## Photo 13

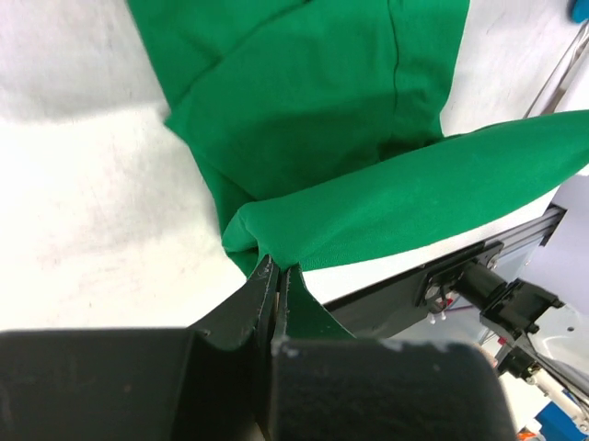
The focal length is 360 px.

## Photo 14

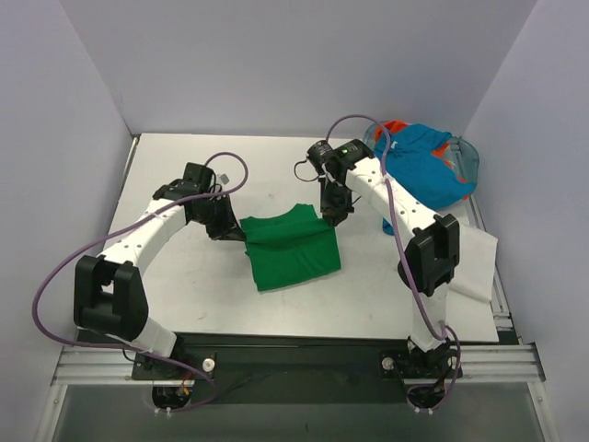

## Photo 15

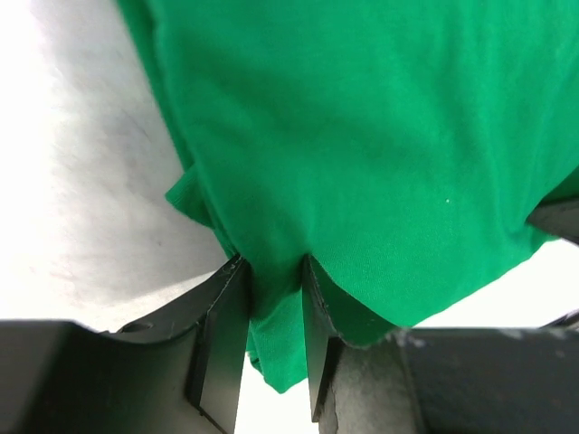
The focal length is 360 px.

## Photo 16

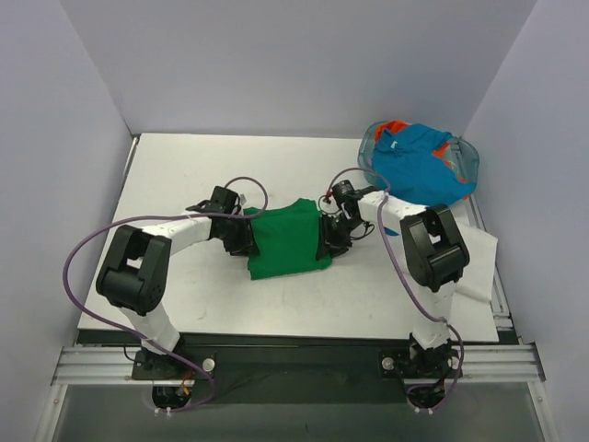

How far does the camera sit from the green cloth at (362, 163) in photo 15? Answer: 14.6 centimetres.
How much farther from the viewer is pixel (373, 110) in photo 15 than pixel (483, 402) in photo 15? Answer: 10.6 centimetres.
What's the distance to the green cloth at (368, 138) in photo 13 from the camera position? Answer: 29.7 centimetres.
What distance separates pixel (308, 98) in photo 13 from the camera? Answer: 25.3 centimetres.
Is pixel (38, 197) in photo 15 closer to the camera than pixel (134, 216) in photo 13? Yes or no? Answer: Yes.
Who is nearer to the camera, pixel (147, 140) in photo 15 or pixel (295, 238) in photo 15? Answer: Pixel (147, 140) in photo 15.
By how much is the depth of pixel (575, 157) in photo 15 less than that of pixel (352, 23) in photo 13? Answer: 3.1 centimetres.
